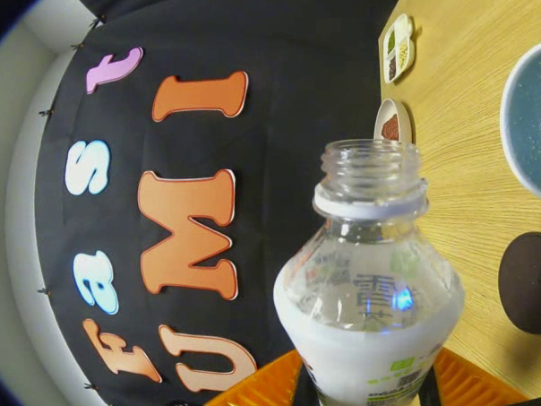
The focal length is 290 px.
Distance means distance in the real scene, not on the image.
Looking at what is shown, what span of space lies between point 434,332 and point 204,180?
30.28 inches

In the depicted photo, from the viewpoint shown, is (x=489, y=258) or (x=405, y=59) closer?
(x=489, y=258)

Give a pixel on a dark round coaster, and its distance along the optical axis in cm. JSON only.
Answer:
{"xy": [536, 282], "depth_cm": 18.4}

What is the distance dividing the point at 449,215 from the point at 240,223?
52.5 cm

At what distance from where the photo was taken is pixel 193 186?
0.794 m

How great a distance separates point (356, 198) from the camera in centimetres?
7.6

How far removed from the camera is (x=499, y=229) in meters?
0.260

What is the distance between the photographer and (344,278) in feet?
0.251

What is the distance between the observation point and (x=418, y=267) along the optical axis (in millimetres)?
73

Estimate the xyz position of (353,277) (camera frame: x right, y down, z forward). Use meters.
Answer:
(0.022, 0.023, 0.075)

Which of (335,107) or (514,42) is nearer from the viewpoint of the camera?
(514,42)

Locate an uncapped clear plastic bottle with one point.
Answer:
(368,292)

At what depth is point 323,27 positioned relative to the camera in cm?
79.0

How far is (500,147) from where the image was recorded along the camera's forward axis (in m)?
0.259

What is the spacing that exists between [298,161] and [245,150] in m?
0.149

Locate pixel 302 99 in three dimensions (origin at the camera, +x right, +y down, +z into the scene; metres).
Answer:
(0.071, -0.333, 0.778)

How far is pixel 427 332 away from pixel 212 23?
113.6 centimetres

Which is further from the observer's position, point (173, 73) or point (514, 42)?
point (173, 73)

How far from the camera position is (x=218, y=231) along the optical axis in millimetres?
775
